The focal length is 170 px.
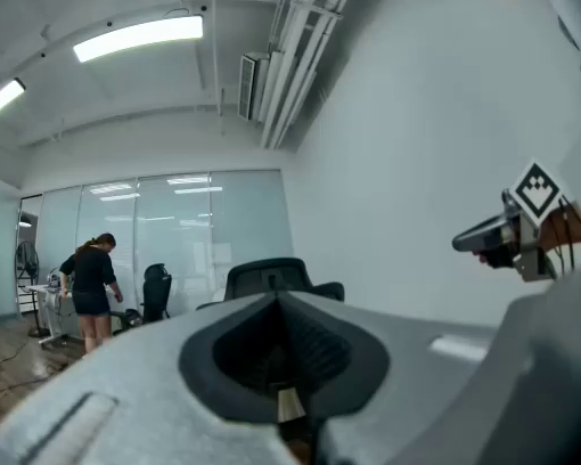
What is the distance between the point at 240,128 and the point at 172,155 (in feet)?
4.762

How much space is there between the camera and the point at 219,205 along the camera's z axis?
104.86 inches

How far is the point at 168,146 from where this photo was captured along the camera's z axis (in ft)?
7.841

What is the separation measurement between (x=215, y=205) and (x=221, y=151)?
107.4 centimetres

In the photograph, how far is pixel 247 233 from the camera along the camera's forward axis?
9.165 feet

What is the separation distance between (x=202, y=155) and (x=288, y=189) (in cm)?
173.1

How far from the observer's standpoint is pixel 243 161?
9.527 ft

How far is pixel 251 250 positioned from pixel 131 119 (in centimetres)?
358.7

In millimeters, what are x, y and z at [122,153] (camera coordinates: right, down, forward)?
(-3023, -1366, 2035)

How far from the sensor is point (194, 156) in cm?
256.7

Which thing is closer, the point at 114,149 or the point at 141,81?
the point at 141,81

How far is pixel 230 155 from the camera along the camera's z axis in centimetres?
282.8

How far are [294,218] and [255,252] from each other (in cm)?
91.0

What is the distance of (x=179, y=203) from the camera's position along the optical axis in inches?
95.00

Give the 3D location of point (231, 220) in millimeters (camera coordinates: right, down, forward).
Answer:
(-963, -187, 2716)

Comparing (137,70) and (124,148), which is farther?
(124,148)

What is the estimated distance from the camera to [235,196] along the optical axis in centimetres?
278.3

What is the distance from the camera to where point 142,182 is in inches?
86.05

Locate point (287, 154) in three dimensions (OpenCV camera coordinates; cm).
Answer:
(-3.3, -157.9, 326.2)

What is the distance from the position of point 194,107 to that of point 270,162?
189.8cm

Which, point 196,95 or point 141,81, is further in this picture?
point 196,95
